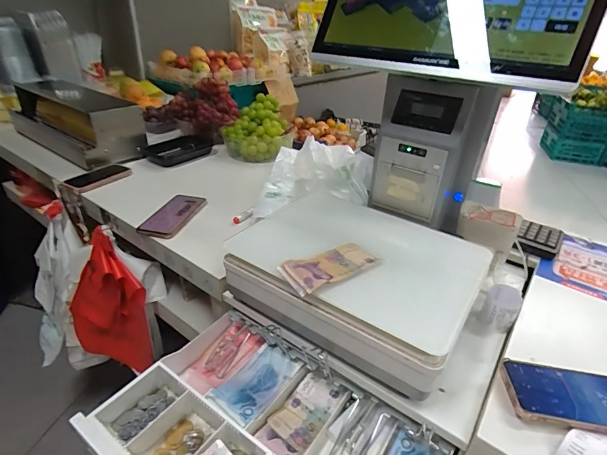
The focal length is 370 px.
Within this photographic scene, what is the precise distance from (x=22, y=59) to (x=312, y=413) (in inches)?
74.98

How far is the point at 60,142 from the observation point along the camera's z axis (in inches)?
41.49

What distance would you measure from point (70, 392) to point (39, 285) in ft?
1.824

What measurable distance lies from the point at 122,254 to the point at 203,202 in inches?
8.26

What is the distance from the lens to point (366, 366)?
46.9 centimetres

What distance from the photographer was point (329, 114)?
9.323 feet

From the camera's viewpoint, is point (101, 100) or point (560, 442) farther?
point (101, 100)

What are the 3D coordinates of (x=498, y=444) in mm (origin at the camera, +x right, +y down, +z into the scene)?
(208, 231, 391)

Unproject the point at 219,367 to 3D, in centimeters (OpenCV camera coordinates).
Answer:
(-13.1, 21.7, 56.7)

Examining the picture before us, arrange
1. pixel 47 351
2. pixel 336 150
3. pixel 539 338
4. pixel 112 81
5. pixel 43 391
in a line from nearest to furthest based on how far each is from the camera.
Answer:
pixel 539 338
pixel 336 150
pixel 47 351
pixel 43 391
pixel 112 81

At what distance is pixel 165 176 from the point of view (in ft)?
3.392

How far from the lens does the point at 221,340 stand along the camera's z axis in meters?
0.590

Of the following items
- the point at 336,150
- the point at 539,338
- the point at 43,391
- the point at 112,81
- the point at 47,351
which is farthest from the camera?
the point at 112,81

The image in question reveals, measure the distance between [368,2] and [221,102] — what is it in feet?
2.505

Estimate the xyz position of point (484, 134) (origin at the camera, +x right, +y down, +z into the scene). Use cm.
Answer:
(29.6, -15.3, 60.0)

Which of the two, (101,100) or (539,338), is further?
(101,100)

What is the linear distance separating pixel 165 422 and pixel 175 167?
72.7 centimetres

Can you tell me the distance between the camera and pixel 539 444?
0.389 m

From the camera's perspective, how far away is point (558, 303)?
60.3 cm

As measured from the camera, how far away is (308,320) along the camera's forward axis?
1.614 feet

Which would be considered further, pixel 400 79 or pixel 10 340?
pixel 10 340

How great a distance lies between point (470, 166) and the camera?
0.632 meters

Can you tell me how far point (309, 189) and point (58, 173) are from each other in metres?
0.699
